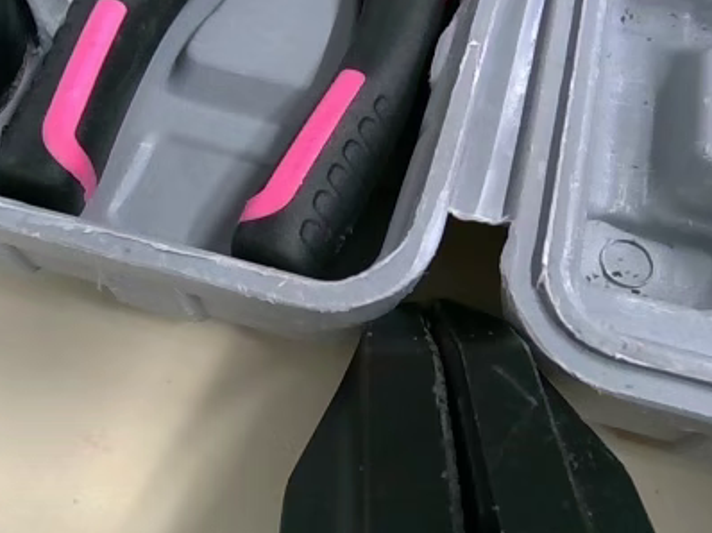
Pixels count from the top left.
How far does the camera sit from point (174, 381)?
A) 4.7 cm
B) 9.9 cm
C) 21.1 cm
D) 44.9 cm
B)
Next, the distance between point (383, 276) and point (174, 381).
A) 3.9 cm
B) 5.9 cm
A)
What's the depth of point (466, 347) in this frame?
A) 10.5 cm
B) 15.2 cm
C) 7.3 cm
C)
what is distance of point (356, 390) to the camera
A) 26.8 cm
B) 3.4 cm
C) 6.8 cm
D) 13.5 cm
C)
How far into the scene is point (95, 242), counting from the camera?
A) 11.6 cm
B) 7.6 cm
B)
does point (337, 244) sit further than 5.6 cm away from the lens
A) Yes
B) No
A)
